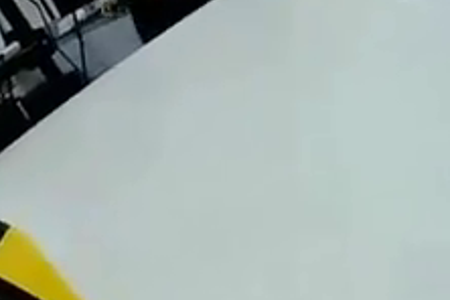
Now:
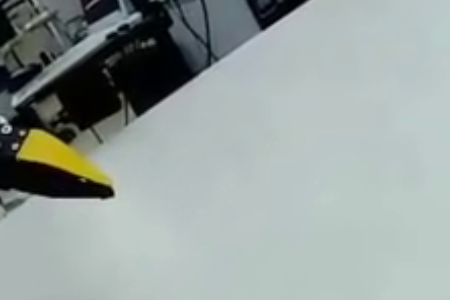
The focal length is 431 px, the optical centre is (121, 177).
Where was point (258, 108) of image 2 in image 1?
[108, 126]
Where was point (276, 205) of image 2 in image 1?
[92, 218]
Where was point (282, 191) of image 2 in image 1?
[101, 204]
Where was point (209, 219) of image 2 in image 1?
[35, 237]
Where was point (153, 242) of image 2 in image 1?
out of view
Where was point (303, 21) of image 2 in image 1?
[175, 37]
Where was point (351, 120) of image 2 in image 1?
[183, 128]
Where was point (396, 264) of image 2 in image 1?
[182, 268]
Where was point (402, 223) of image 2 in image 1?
[199, 226]
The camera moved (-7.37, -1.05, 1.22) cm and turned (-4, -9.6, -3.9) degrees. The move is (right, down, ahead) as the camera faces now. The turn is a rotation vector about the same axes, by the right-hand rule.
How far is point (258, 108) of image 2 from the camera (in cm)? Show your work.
Match in image 1: (108, 126)
Lens distortion: too large to triangulate
Depth ≈ 41.2 cm
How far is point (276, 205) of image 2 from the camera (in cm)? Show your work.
Match in image 1: (92, 218)
Lens distortion: too large to triangulate
Depth ≈ 26.6 cm
